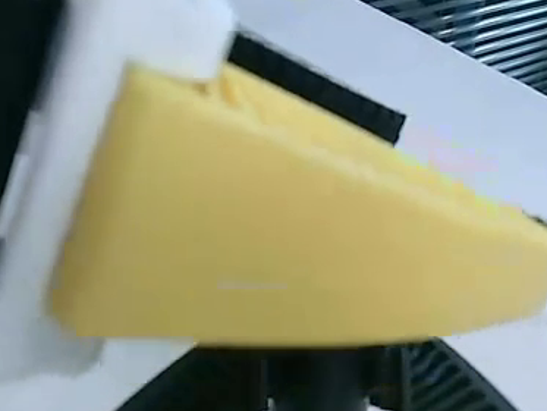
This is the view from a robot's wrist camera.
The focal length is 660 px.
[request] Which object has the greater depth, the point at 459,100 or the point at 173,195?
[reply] the point at 459,100
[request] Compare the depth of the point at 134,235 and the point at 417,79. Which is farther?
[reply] the point at 417,79
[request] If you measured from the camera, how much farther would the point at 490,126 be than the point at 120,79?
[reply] 42 centimetres
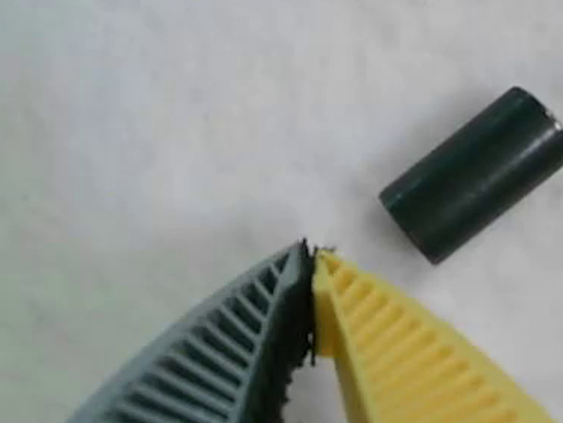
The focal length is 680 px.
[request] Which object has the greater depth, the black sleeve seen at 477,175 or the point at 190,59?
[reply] the point at 190,59
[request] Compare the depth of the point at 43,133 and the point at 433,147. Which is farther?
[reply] the point at 43,133
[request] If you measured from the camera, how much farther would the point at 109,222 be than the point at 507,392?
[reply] 7 centimetres
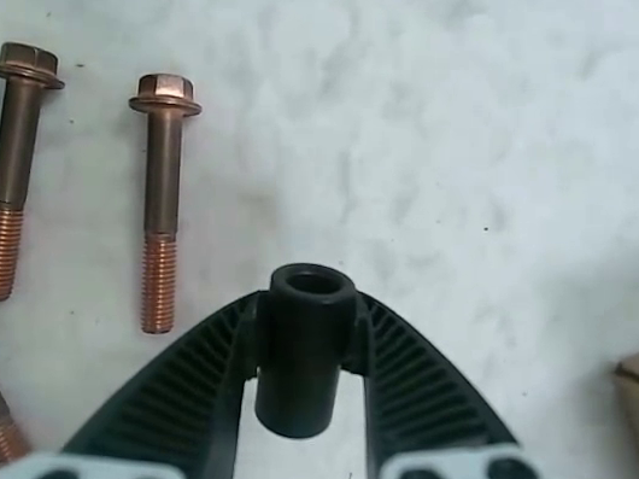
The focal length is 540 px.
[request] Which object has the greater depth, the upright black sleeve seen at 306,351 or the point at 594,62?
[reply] the point at 594,62
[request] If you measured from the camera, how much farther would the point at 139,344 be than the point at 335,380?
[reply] 4 centimetres
